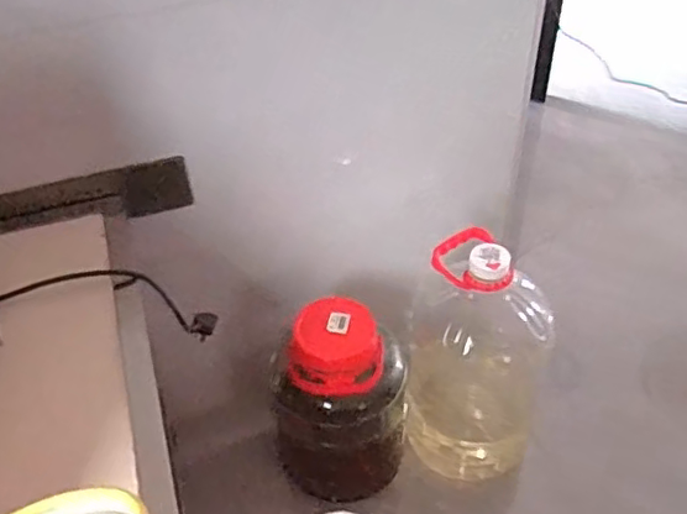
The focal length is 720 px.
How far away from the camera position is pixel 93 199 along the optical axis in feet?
3.348

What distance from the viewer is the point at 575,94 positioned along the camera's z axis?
2.038m

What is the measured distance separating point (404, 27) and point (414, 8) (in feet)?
0.102

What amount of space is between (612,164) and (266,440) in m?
1.332

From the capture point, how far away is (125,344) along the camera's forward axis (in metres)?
0.831

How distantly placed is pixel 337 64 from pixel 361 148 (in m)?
0.146

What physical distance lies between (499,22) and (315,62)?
281mm

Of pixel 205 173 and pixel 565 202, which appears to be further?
pixel 565 202

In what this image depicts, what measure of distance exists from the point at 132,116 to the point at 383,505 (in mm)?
782

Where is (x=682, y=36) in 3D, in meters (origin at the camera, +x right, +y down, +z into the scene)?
(0.877, -0.570, 1.868)

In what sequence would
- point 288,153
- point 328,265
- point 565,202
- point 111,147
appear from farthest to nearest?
point 565,202
point 328,265
point 288,153
point 111,147

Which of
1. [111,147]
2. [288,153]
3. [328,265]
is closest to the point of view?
[111,147]

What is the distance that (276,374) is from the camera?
121.1cm

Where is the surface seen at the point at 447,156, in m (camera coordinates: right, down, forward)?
(0.173, -0.167, 1.195)

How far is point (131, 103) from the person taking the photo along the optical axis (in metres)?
1.004

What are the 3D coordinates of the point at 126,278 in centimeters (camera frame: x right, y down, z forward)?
(-26.7, 2.7, 88.9)

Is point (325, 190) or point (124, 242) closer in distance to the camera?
point (124, 242)

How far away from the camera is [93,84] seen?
0.974 metres

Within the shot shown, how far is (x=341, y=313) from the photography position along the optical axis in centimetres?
109.0

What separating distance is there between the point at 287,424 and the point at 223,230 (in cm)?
35.6

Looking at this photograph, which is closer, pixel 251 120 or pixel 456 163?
pixel 251 120

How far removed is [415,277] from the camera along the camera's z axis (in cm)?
120.4

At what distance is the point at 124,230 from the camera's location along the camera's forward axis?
103.7 centimetres
